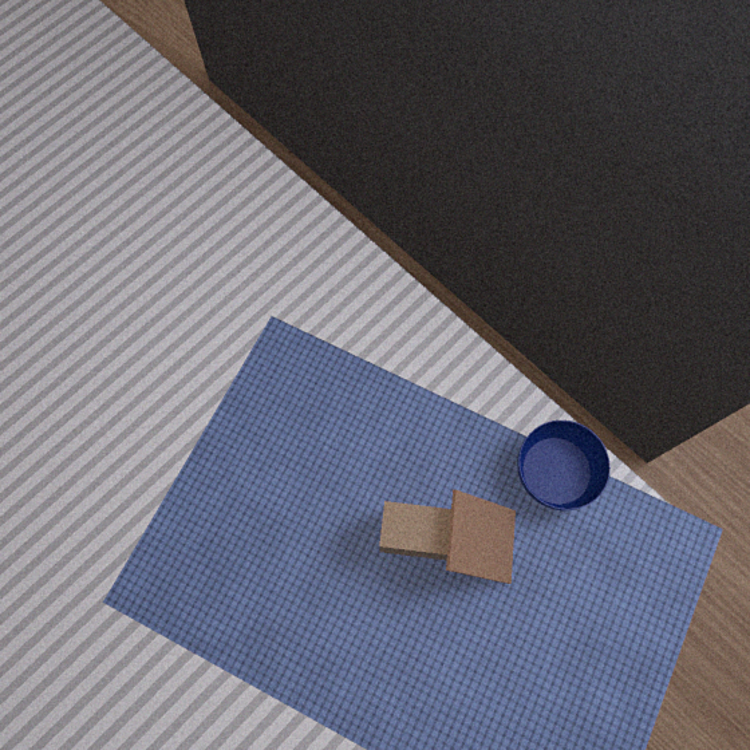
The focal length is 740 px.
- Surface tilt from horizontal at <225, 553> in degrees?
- approx. 0°
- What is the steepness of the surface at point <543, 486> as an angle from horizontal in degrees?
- approx. 0°
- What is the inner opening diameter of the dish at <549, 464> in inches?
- approx. 4 in
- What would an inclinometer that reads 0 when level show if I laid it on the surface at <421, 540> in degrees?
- approx. 0°
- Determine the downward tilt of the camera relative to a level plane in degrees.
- approx. 72°
